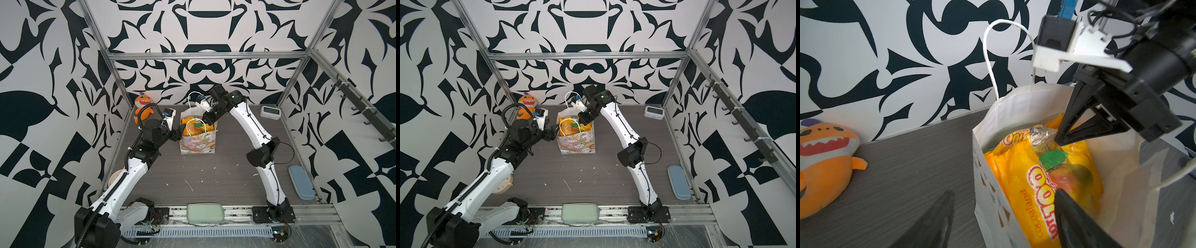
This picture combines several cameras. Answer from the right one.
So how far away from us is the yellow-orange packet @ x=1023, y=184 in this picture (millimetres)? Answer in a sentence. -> Seen from the camera, the yellow-orange packet @ x=1023, y=184 lies at a depth of 167 mm.
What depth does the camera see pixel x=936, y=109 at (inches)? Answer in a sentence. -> Pixel x=936, y=109 is at a depth of 20.4 in.
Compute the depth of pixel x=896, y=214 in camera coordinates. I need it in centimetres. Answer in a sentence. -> The estimated depth of pixel x=896, y=214 from the camera is 31.6 cm.
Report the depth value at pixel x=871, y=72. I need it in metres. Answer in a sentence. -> The z-distance from the camera to pixel x=871, y=72 is 0.369 m.
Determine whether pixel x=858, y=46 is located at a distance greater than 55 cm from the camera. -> Nope.
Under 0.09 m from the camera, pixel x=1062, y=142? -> Nope.
